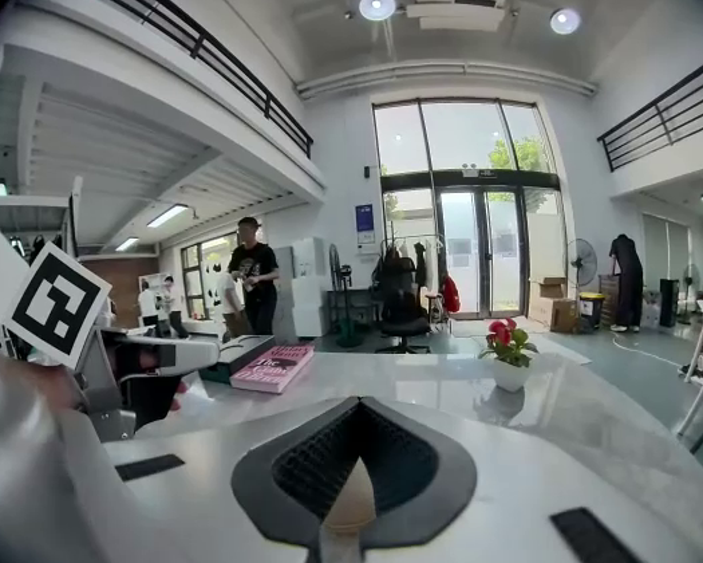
- point <481, 302> z-depth (m): 3.07
- point <540, 205> z-depth (m): 2.68
- point <355, 290> z-depth (m): 3.23
- point <235, 128> z-depth (m): 1.53
- point <443, 137> z-depth (m): 3.06
- point <447, 362> z-depth (m): 0.50
- point <304, 197> depth value (m): 3.22
